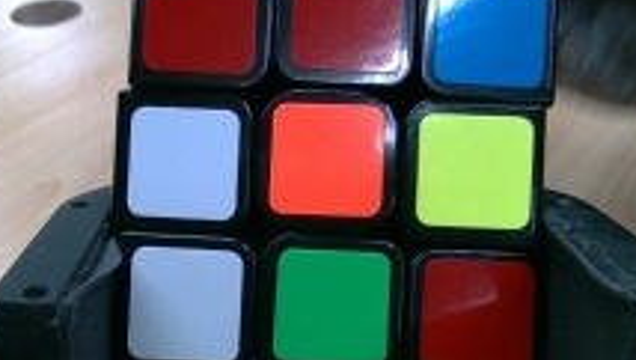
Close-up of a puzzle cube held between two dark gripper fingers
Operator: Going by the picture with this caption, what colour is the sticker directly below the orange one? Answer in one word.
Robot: Green
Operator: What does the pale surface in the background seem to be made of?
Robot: It looks like light-coloured wood, or something with a wood-grain finish.
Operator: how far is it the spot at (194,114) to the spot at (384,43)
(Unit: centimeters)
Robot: 2.8
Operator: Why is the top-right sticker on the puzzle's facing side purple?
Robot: The top-right sticker is actually blue, not purple.
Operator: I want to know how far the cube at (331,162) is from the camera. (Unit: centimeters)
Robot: 8.8
